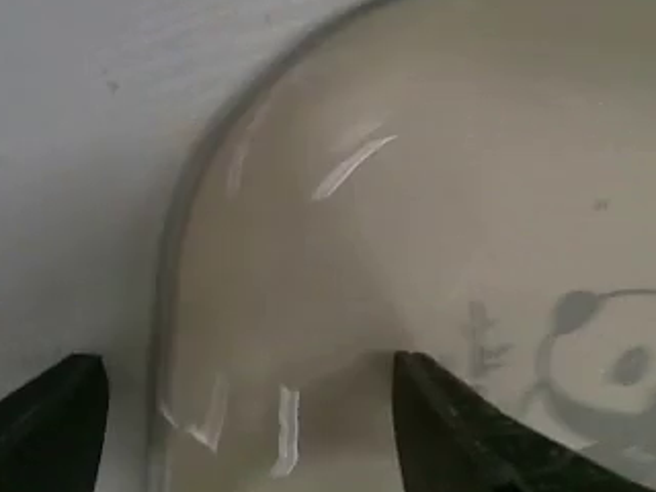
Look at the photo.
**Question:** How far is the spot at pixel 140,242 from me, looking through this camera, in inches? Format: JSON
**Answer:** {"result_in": 5.4}

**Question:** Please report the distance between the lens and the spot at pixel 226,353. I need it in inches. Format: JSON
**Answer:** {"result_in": 5.8}

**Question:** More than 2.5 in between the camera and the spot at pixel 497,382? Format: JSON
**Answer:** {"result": true}

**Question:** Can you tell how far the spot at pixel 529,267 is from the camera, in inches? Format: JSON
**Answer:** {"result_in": 5.9}

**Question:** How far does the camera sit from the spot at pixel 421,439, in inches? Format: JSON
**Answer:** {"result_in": 4.7}

